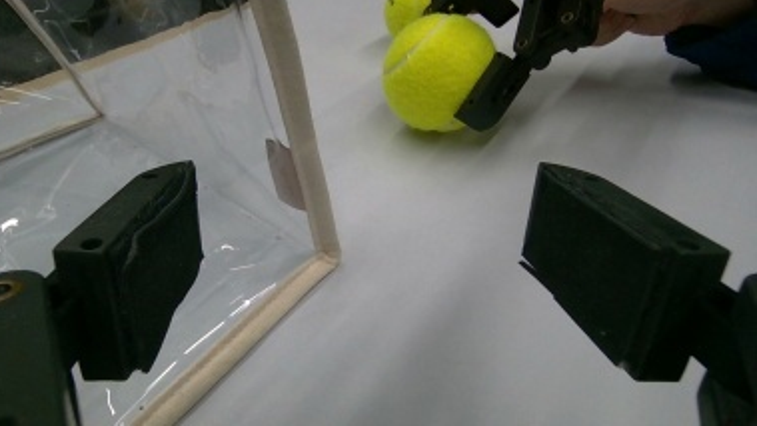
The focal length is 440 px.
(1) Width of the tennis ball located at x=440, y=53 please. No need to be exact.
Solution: 5 centimeters
